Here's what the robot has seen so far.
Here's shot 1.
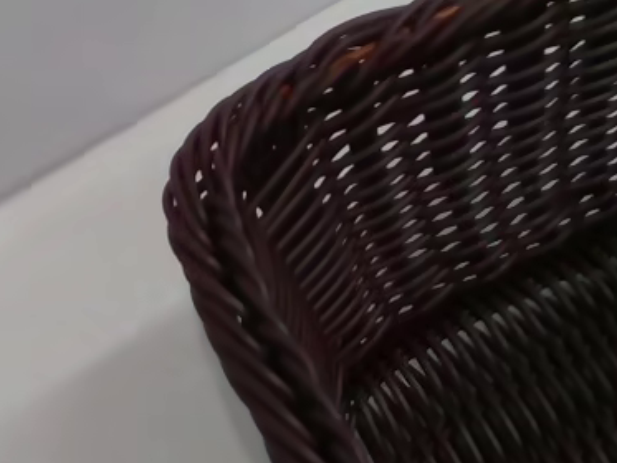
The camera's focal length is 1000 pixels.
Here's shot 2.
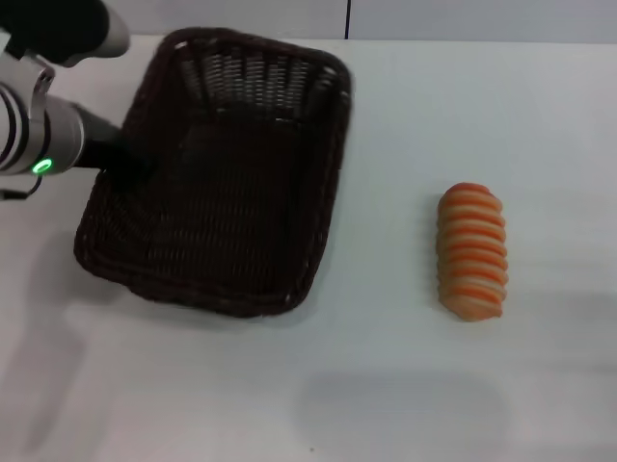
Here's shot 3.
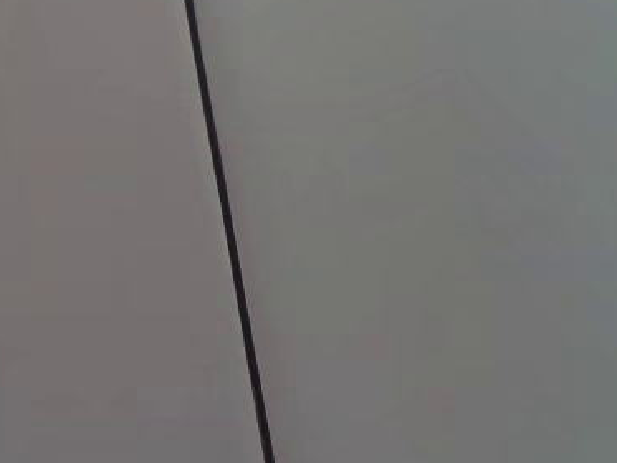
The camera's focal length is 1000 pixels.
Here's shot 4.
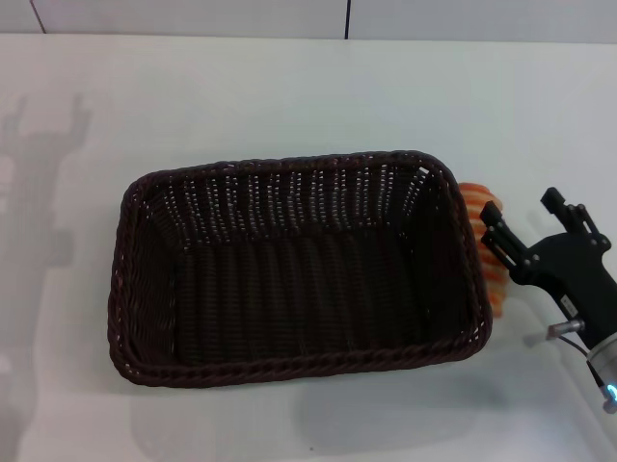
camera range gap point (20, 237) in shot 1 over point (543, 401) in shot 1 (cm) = 8
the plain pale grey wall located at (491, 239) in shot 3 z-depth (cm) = 43
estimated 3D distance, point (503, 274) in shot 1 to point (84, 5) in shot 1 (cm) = 21
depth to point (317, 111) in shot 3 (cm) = 45
